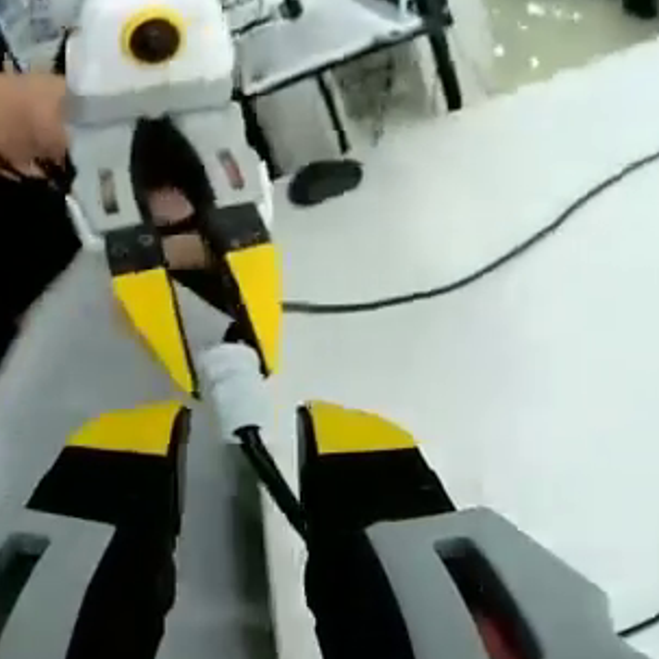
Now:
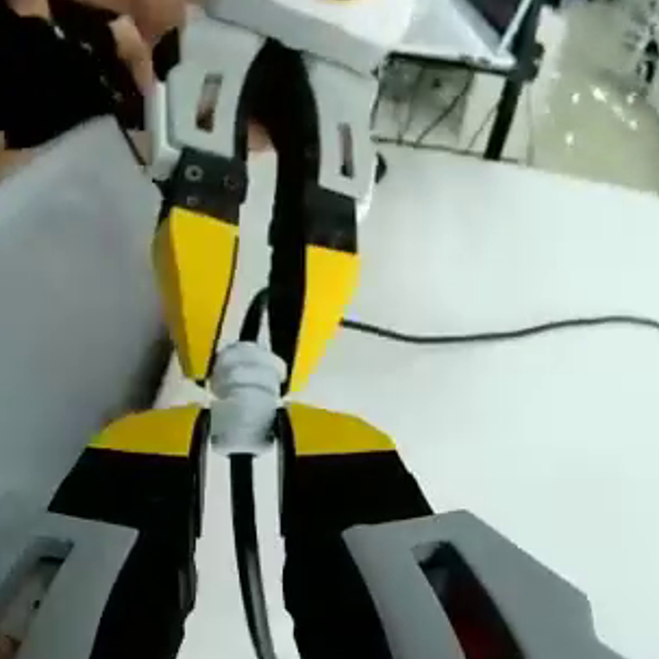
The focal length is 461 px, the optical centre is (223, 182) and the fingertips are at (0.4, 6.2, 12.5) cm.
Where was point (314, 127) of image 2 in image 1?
[201, 166]
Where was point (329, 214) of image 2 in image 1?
[238, 224]
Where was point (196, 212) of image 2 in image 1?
[128, 272]
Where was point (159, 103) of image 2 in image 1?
[75, 211]
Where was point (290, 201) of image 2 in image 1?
[207, 231]
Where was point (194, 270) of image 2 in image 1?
[145, 313]
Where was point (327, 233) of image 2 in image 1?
[245, 239]
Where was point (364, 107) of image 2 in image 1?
[233, 130]
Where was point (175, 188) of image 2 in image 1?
[113, 267]
